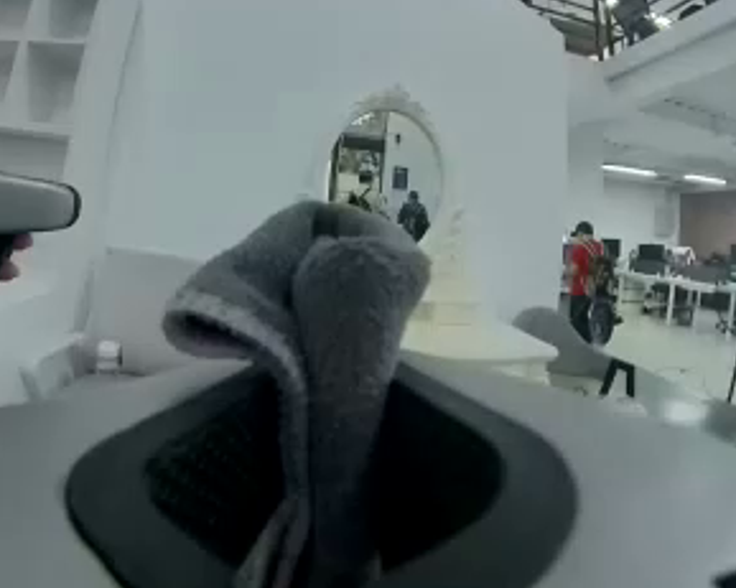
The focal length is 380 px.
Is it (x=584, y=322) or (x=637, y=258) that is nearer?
(x=584, y=322)

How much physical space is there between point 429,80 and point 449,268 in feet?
2.446

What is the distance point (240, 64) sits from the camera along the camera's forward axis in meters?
1.236

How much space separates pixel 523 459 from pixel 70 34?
68.83 inches

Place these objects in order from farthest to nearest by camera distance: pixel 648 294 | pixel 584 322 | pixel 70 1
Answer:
pixel 648 294, pixel 584 322, pixel 70 1

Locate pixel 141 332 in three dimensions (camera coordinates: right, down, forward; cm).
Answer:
(-78.2, 17.4, 126.3)

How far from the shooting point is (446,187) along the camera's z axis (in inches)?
56.30

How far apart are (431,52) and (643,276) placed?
16.049 ft

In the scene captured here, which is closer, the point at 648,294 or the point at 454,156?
the point at 454,156

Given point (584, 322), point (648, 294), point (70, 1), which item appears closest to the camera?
point (70, 1)

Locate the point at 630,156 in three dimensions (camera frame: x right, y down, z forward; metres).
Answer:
(3.595, -1.595, 4.508)

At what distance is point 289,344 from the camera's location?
0.316 feet

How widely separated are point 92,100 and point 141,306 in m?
0.774

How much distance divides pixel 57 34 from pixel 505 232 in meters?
1.944

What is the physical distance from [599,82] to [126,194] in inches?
156.08

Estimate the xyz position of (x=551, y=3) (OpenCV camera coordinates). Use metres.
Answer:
(2.004, -2.776, 3.004)

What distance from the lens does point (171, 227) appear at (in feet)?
4.345

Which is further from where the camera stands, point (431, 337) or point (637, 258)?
point (637, 258)

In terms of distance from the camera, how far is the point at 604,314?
405.8 centimetres

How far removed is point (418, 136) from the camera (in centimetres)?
140.7

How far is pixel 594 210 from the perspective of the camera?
161.52 inches

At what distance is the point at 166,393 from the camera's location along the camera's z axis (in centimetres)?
8.4

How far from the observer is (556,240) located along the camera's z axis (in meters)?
1.558
